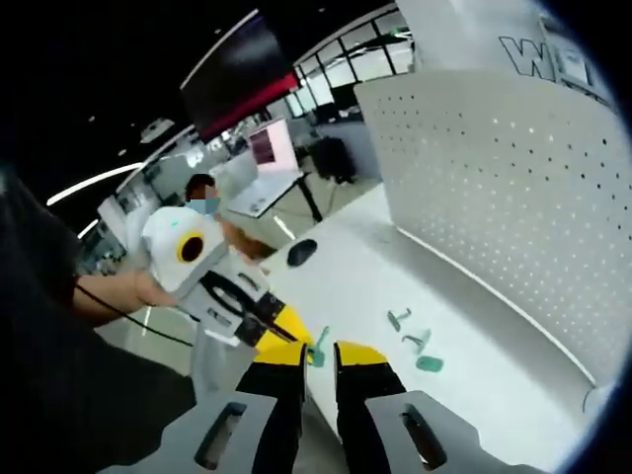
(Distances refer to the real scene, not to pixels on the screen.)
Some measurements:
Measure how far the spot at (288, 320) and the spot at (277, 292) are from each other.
roughly 37.2 centimeters

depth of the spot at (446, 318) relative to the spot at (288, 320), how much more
roughly 14.3 centimeters

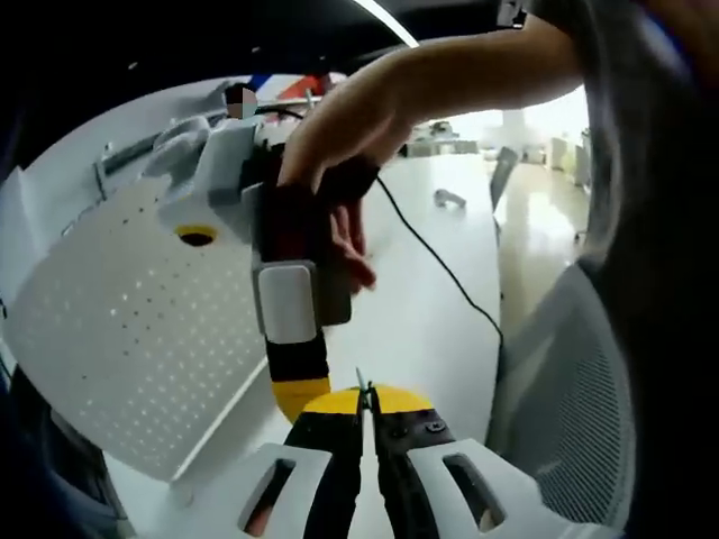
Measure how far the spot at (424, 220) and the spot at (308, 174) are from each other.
roughly 68.0 centimeters

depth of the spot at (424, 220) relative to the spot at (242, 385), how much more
roughly 37.8 centimeters

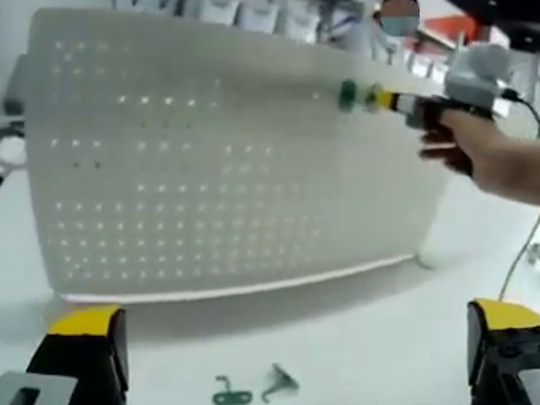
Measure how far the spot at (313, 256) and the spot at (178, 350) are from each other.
roughly 26.4 centimeters

